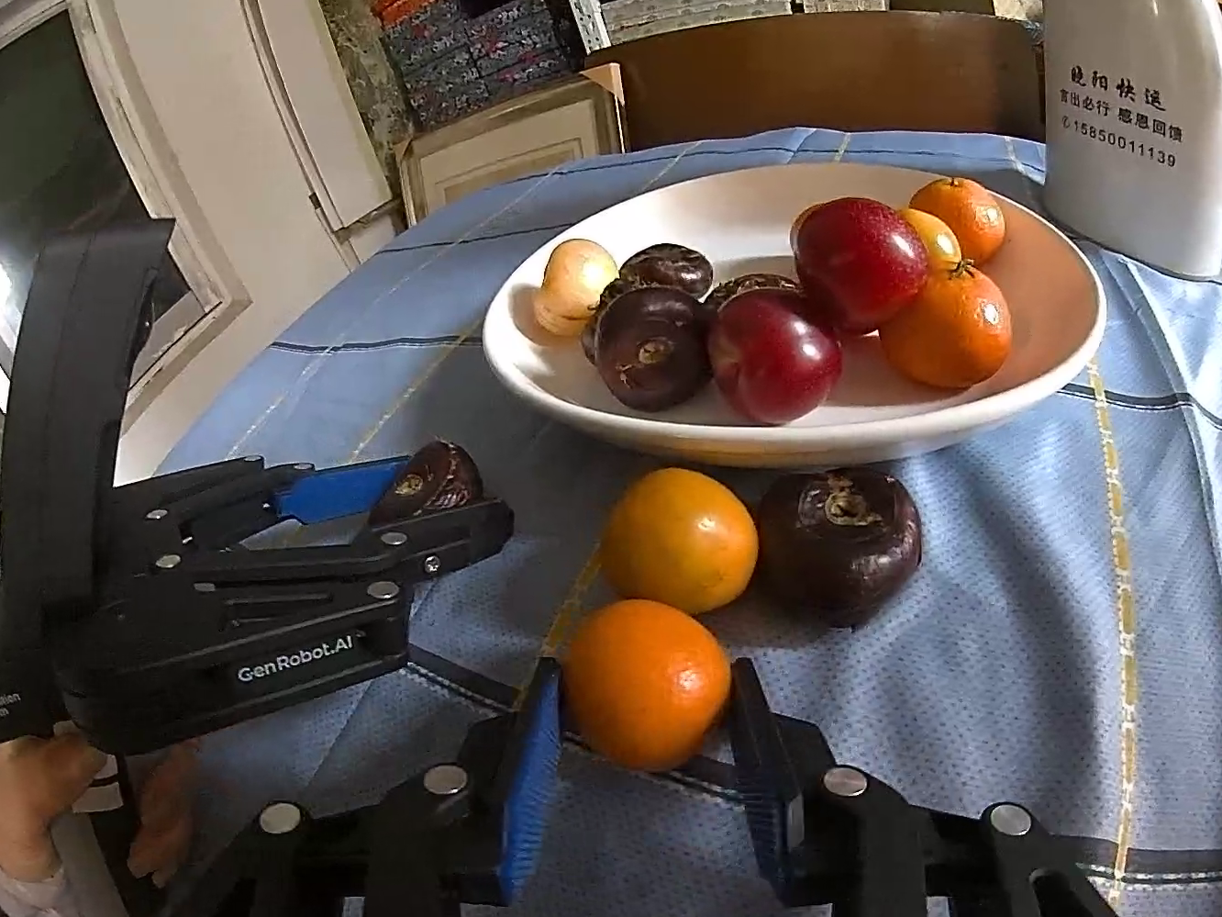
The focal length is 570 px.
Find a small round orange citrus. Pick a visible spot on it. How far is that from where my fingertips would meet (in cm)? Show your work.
Where the fingertips would meet: pixel (652, 687), depth ≈ 12.9 cm
Small round orange citrus: pixel (645, 682), depth ≈ 10.6 cm
Forward = object depth - fingertip depth = 10.6 - 12.9 = -2.3 cm
Right of the fingertips ≈ -0.2 cm
Down from the fingertips ≈ -0.8 cm
Total distance = sqrt(forward^2 + right^2 + down^2) = sqrt((-2.3)^2 + (-0.2)^2 + (-0.8)^2) = 2.4 cm
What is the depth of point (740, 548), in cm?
13.0
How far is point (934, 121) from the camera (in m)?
0.73
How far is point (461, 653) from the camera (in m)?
0.16
